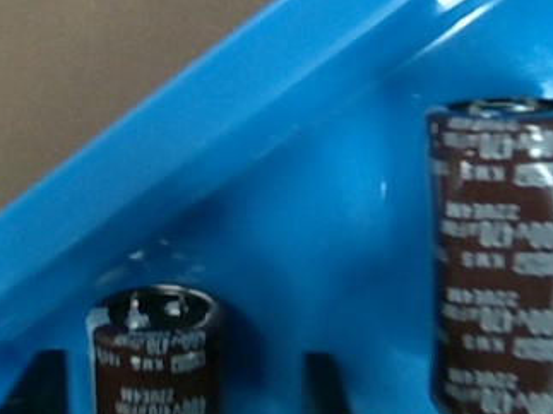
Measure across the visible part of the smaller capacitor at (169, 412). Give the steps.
Physical span: about 2.6 cm
Edges: (95, 412), (221, 412)
Span in pixels = 221 - 95 = 126 px
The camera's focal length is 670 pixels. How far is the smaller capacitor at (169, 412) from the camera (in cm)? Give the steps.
Depth = focal length * physical span / span in pixels = 670 * 2.6 / 126 = 13.8 cm
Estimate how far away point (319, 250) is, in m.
0.145
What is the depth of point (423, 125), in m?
0.136
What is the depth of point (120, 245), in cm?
14.0
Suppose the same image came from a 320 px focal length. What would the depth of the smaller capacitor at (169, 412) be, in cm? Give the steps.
Depth = focal length * physical span / span in pixels = 320 * 2.6 / 126 = 6.6 cm
